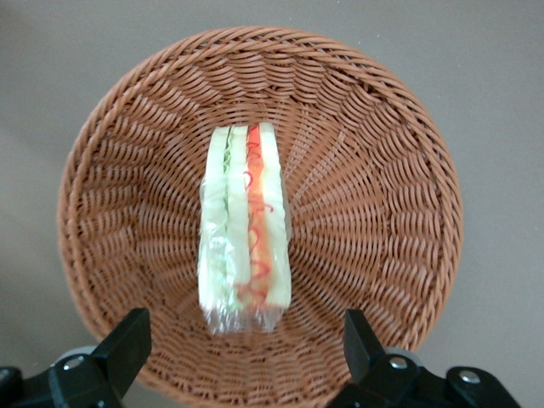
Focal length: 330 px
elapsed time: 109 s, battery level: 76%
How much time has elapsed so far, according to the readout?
The elapsed time is 109 s.
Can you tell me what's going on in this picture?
A wrapped sandwich lies in a round woven basket on a plain grey surface, with two black gripper fingers reaching in from the bottom edge.
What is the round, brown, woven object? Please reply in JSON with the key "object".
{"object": "wicker basket"}
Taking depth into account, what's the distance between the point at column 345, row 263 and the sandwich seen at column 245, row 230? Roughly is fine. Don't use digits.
thirteen centimetres
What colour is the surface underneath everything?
The surface is grey.
